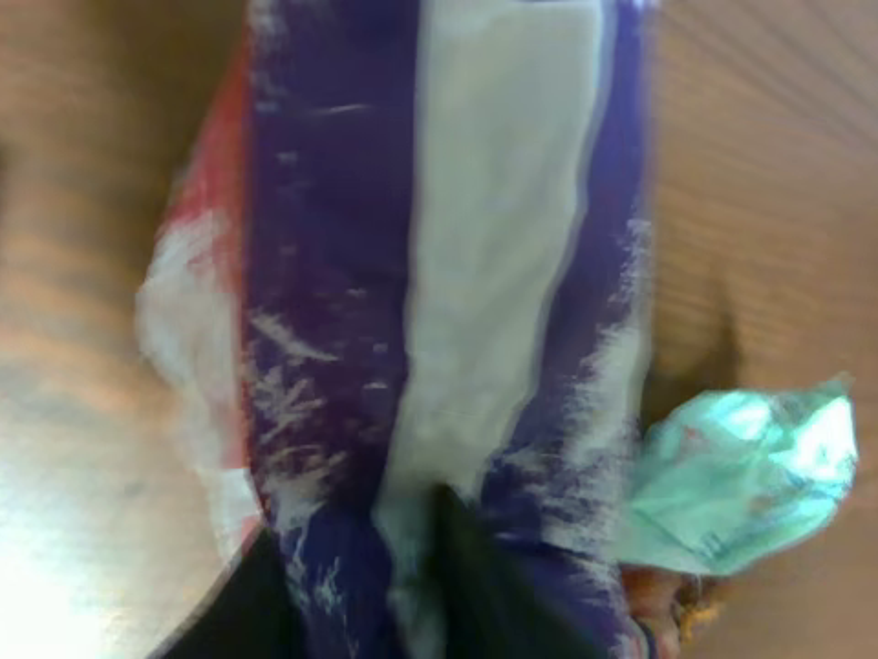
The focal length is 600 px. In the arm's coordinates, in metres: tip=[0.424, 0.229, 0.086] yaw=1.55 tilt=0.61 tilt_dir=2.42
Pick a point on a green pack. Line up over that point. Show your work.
Green pack: at (743, 478)
Where the gripper would land: (351, 545)
Gap right in the image ≈ 0.166 m
Gap up in the image ≈ -0.014 m (measured parallel to the ground, though from here the point appears above the landing spot)
Image right, in the arm's axes = (cos(yaw), sin(yaw)) = (cos(1.55), sin(1.55)) = (0.021, 1.000)
Image up, in the arm's axes = (-sin(yaw), cos(yaw)) = (-1.000, 0.021)
Move = gap right · image right + gap up · image up = 0.166 · (0.021, 1.000) + (-0.014) · (-1.000, 0.021) = (0.017, 0.166) m
New position = tip + move = (0.424, 0.229) + (0.017, 0.166) = (0.441, 0.395) m
Distance to move = √(0.017² + 0.166²) = 0.167 m
Lined up already (within 0.02 m)? 0.167 ≥ 0.02, so no
